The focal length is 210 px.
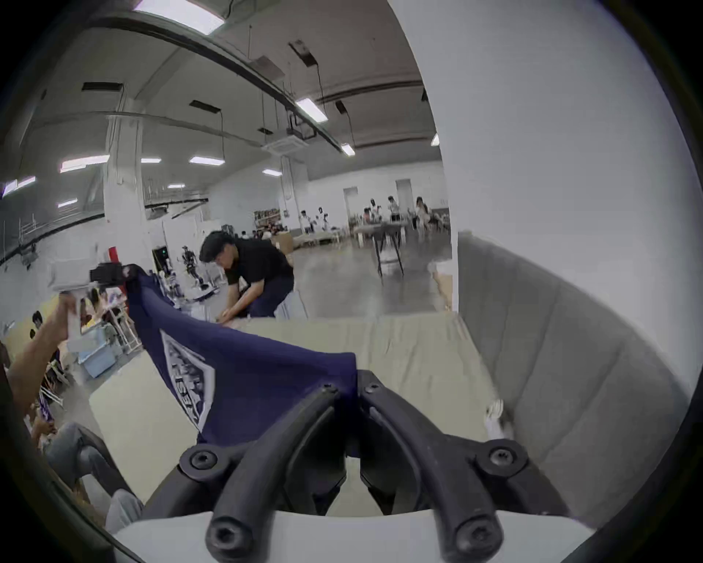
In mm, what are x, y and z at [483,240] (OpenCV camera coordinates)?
(432, -137, 587)

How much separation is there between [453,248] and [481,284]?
733mm

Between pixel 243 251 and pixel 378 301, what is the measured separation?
157.4 cm

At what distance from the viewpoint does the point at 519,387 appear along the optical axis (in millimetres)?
332

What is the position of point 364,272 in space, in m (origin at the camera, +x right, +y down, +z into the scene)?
(0.223, -0.161, 3.601)

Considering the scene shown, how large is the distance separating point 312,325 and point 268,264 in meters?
0.67

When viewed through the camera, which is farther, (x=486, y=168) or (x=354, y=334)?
(x=354, y=334)

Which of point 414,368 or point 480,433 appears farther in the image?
point 414,368

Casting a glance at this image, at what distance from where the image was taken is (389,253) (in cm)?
313.2

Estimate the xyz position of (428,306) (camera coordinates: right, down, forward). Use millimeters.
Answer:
(796, 251, 2044)

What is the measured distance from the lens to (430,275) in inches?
114.28

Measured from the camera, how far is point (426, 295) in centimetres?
230.9

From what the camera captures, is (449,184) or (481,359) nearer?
(481,359)

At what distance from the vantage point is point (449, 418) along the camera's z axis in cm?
43.5

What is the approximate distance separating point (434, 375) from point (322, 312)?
1.90 m

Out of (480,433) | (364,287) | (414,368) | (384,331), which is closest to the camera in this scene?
(480,433)

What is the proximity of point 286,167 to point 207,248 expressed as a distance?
799.0 centimetres

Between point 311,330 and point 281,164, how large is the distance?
8708mm

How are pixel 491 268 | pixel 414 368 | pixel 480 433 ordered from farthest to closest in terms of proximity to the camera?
pixel 414 368 → pixel 491 268 → pixel 480 433

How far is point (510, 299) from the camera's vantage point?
407mm

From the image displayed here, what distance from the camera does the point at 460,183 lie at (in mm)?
896

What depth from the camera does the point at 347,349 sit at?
81.7 centimetres

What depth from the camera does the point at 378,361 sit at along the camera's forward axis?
0.71 m
